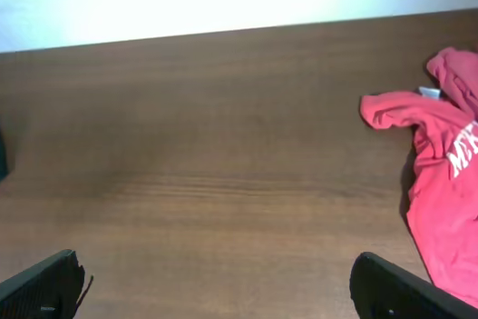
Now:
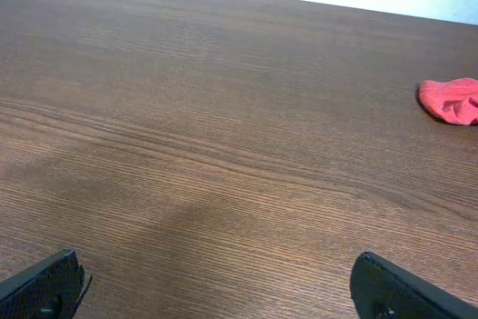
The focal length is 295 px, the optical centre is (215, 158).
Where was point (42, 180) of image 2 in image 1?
[151, 224]
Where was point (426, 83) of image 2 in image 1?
[364, 98]
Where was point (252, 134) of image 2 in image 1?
[255, 167]
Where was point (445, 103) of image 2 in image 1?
[375, 113]
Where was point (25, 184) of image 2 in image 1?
[144, 229]
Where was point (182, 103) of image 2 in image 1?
[209, 154]
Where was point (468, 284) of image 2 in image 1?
[375, 234]
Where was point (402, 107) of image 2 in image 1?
[348, 121]
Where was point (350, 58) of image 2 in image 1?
[313, 83]
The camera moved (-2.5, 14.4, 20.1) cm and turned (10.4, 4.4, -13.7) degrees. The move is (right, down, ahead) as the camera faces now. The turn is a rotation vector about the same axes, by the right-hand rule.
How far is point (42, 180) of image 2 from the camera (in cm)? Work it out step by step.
Match in image 1: (151, 224)
Lens distortion: small
With the camera's turn undone = (151, 224) rotated by (-10.4, -4.4, 13.7) degrees = (101, 263)
Shift in y = 263 - 180 = 83 px
Pixels from centre = 263 - 158 = 105 px
Depth = (focal length · move down - pixels from centre · move ahead) / shift = (295 · 14.4 - 105 · 20.1) / 83 = (4248 - 2110.5) / 83 = 2137.5 / 83 = 25.8 cm
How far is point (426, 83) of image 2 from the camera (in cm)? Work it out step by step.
Match in image 1: (364, 98)
Lens distortion: small
With the camera's turn undone = (364, 98) rotated by (-10.4, -4.4, 13.7) degrees = (339, 186)
Shift in y = 186 - 83 = 103 px
Pixels from centre = 186 - 158 = 28 px
Depth = (focal length · move down - pixels from centre · move ahead) / shift = (295 · 14.4 - 28 · 20.1) / 103 = (4248 - 562.8) / 103 = 3685.2 / 103 = 35.8 cm
